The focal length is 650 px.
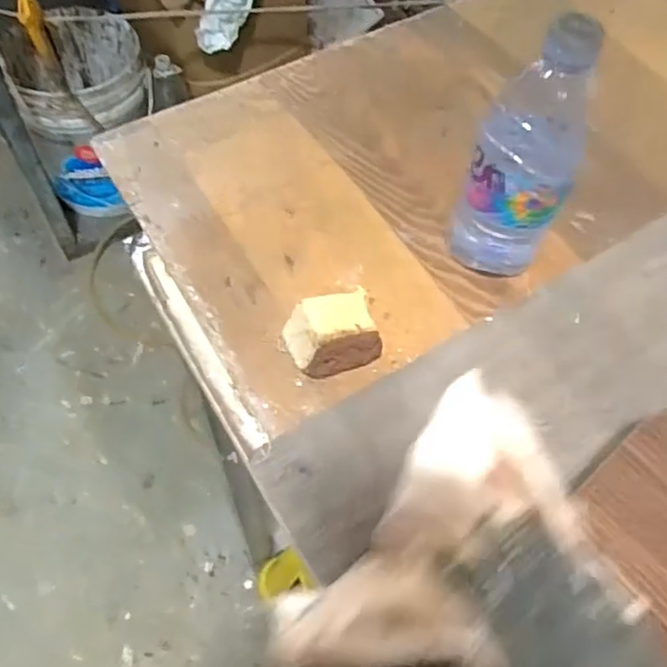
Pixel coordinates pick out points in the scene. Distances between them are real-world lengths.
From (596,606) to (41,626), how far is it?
1092mm

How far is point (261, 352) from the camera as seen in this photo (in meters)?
0.458

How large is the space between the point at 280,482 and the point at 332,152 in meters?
0.297

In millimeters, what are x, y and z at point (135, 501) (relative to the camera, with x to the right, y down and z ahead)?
(-379, 321, 1241)

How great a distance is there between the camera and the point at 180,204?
0.527 meters

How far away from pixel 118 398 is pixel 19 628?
0.440 m

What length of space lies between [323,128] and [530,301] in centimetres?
24.4

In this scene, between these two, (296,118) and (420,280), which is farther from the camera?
(296,118)

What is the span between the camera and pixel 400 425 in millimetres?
434

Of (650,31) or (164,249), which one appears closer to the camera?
(164,249)

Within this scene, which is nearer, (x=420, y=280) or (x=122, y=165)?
(x=420, y=280)

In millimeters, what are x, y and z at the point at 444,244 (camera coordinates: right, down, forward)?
(89, -72, 520)

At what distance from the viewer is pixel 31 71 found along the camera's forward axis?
4.537 ft

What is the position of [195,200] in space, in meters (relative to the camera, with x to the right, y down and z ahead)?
(-0.113, -0.109, 0.531)

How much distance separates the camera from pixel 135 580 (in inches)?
45.81

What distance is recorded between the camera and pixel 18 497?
1.209 metres

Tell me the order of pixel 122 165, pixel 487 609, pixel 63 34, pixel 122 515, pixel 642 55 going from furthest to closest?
1. pixel 63 34
2. pixel 122 515
3. pixel 642 55
4. pixel 122 165
5. pixel 487 609

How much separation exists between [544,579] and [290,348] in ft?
0.732

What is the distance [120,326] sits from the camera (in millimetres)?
1406

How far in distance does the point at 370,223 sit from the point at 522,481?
254mm

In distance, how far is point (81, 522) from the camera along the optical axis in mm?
1205

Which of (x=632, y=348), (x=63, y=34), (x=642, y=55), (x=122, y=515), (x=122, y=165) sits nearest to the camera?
(x=632, y=348)

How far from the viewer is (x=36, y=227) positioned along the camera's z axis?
4.887 ft
